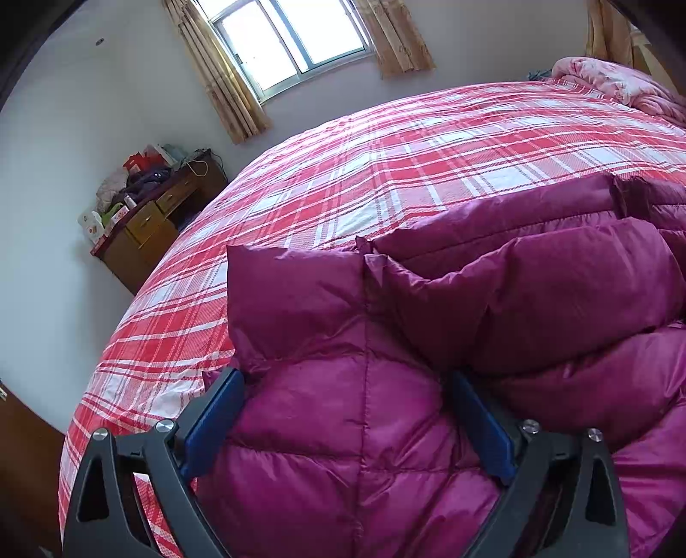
the spot at pixel x=275, y=468 depth value: 3.1 inches
wooden desk (x, y): x=145, y=231
distance from the spot at pixel x=440, y=363 to the red plaid bed @ x=386, y=171: 10.6 inches
the spot at pixel x=478, y=373 camera range: 3.5 inches
